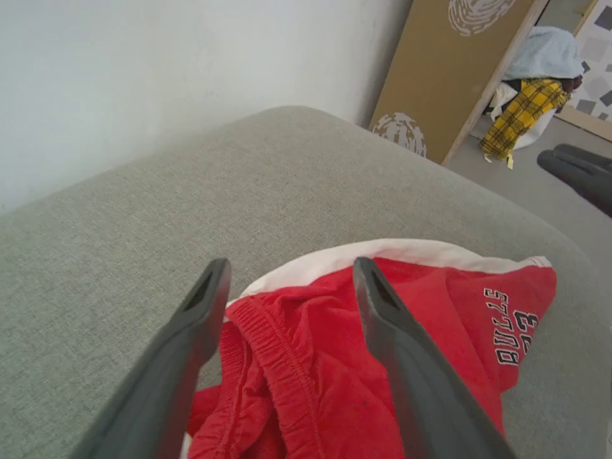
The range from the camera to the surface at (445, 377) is 6.2 cm.
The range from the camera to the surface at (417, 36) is 79.3 cm.
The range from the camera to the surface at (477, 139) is 127.6 cm.
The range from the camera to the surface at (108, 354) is 17.9 cm.
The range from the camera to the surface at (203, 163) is 34.3 cm.
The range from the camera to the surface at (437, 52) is 78.4 cm.
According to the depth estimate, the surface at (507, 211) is 37.8 cm from the camera.
